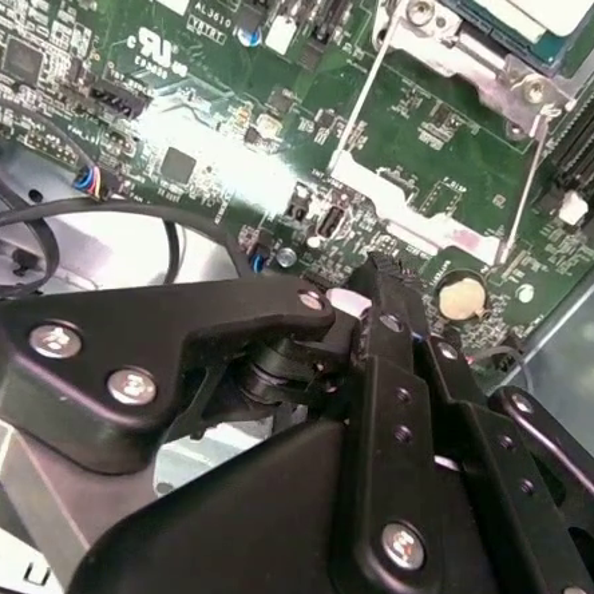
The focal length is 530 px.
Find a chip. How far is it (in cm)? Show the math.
Location: (22, 60)
Endpoints: (14, 77), (30, 46)
Size in the image = sqrt((30 - 14)^2 + (77 - 46)^2) = 35 px
True size: about 1.2 cm
Depth = focal length * true size / size in the image = 530 * 1.2 / 35 = 18.2 cm
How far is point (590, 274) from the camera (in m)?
0.22
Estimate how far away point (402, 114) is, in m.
0.19
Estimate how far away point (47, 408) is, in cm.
6.4
